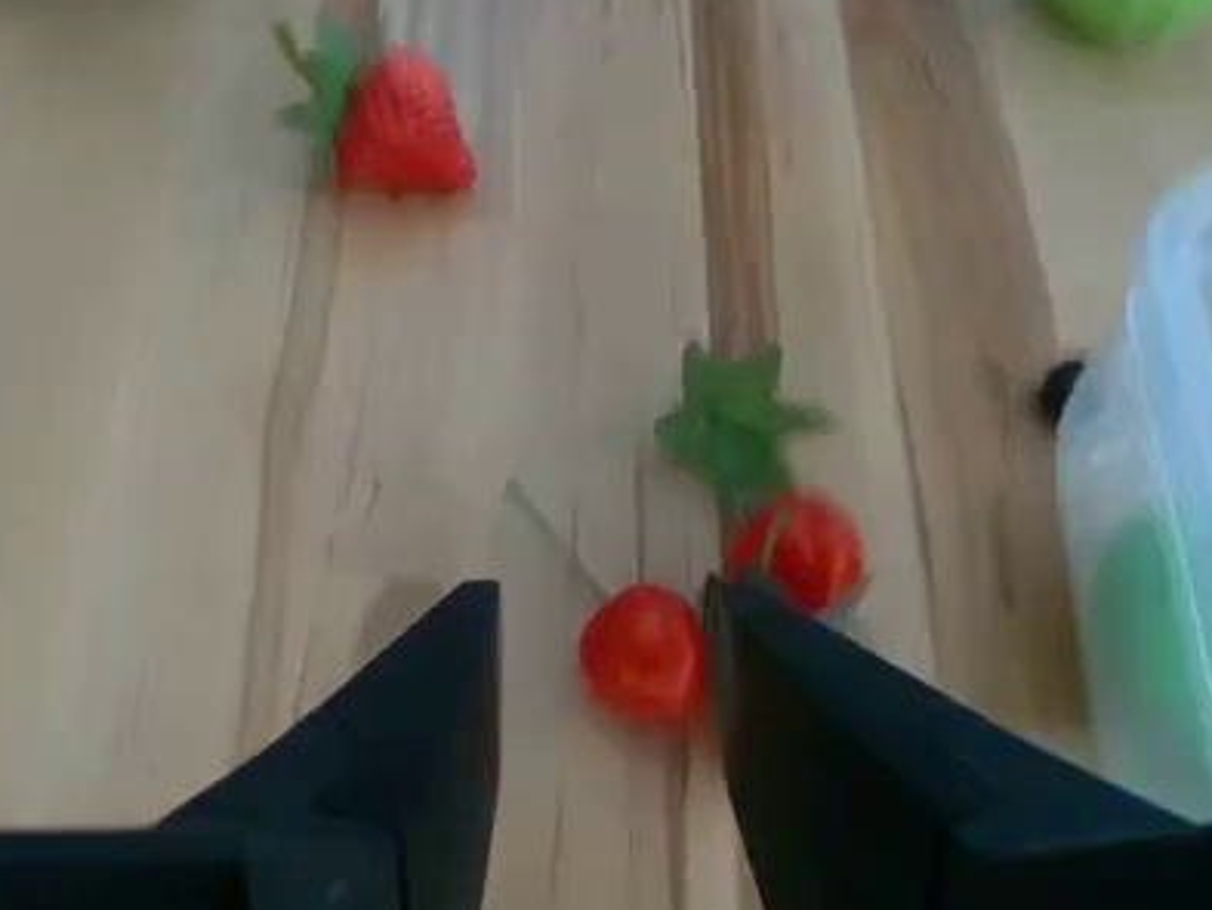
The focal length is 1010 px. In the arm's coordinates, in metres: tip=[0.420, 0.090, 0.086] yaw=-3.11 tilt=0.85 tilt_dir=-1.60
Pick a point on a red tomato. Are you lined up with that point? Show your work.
Red tomato: at (639, 633)
Where the gripper would land, going straight down: (536, 781)
Gap right in the image ≈ 0.017 m
Gap up in the image ≈ 0.022 m
Image right, in the arm's axes = (cos(yaw), sin(yaw)) = (cos(-3.11), sin(-3.11)) = (-1.000, -0.032)
Image up, in the arm's axes = (-sin(yaw), cos(yaw)) = (0.032, -1.000)
Move = gap right × image right + gap up × image up = 0.017 × (-1.000, -0.032) + 0.022 × (0.032, -1.000) = (-0.016, -0.023) m
New position = tip + move = (0.420, 0.090) + (-0.016, -0.023) = (0.404, 0.067) m
Distance to move = √((-0.016)² + (-0.023)²) = 0.028 m
Lined up (within 0.02 m)? 0.028 ≥ 0.02, so no
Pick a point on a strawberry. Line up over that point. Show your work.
Strawberry: at (377, 112)
Where the gripper would land, going straight down: (536, 781)
Gap right in the image ≈ -0.038 m
Gap up in the image ≈ 0.139 m
Image right, in the arm's axes = (cos(yaw), sin(yaw)) = (cos(-3.11), sin(-3.11)) = (-1.000, -0.032)
Image up, in the arm's axes = (-sin(yaw), cos(yaw)) = (0.032, -1.000)
Move = gap right × image right + gap up × image up = -0.038 × (-1.000, -0.032) + 0.139 × (0.032, -1.000) = (0.042, -0.138) m
New position = tip + move = (0.420, 0.090) + (0.042, -0.138) = (0.462, -0.048) m
Distance to move = √(0.042² + (-0.138)²) = 0.144 m
Lined up already (within 0.02 m)? 0.144 ≥ 0.02, so no
